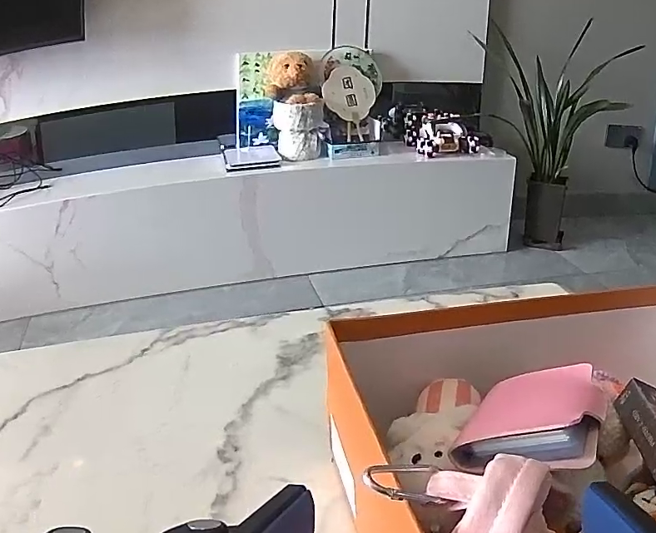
Q: Distance between the metal clip seen at (402, 494) and the marble table seen at (33, 426) please
I need it in metres. Digits only.
A: 0.38
Q: How far back from the lens is the pink wallet seen at (533, 413)? I need it in metres. Digits only.
A: 0.30
Q: farther from camera: point (395, 367) or the white TV bench seen at (158, 234)?
A: white TV bench seen at (158, 234)
